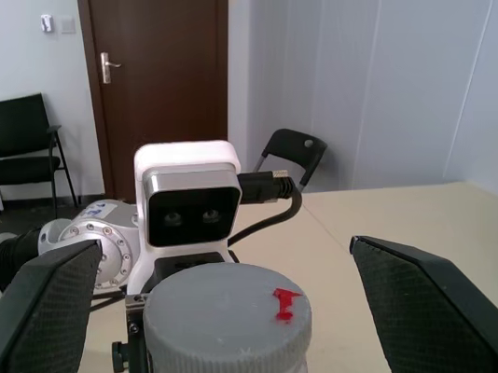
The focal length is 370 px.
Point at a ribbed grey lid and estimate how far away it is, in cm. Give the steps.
Location: (214, 330)
Opposite edges: (145, 325), (311, 325)
Size in the image = 311 - 145 = 166 px
Real size ≈ 4.0 cm
Distance = focal length × real size / size in the image = 370 × 4.0 / 166 = 8.9 cm
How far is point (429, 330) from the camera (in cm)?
7.0
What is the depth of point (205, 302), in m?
0.095
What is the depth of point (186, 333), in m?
0.085
